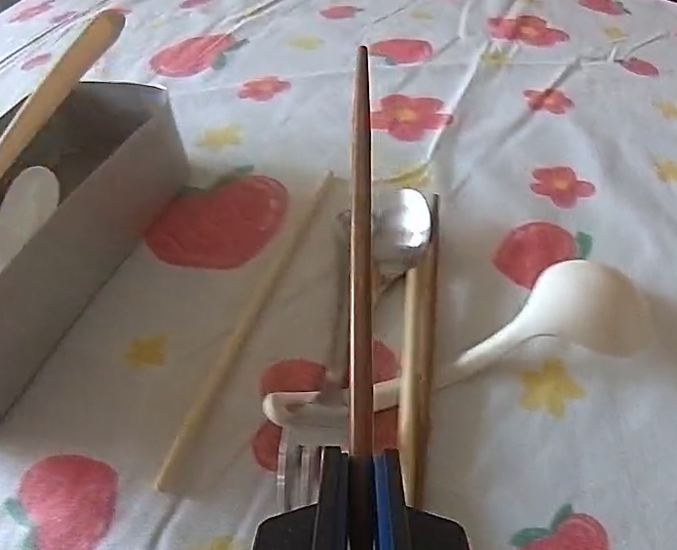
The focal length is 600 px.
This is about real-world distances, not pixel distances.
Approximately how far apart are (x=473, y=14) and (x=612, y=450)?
41.2 centimetres

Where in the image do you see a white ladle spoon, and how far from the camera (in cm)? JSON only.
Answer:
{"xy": [587, 304], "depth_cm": 22.3}

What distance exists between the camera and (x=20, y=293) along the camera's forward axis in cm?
23.3

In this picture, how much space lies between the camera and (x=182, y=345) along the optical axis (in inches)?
10.09

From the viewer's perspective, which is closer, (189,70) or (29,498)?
(29,498)

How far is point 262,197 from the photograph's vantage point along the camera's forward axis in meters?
0.324

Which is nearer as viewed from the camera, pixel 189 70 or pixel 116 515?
pixel 116 515

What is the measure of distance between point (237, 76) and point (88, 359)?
0.849 ft

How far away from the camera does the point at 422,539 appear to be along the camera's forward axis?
0.091 metres

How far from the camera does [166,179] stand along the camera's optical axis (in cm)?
31.8

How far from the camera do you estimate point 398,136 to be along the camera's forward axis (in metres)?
0.355

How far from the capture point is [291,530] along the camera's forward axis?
93mm

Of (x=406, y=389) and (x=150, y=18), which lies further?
(x=150, y=18)

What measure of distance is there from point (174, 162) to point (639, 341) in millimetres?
253

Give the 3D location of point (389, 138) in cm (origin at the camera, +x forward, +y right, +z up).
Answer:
(35.4, 3.0, 8.2)

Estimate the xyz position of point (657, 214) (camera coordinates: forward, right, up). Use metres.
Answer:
(0.292, 0.171, 0.036)

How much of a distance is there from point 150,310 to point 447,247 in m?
0.144

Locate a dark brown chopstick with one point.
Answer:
[358, 246]

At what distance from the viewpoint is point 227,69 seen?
1.453 feet
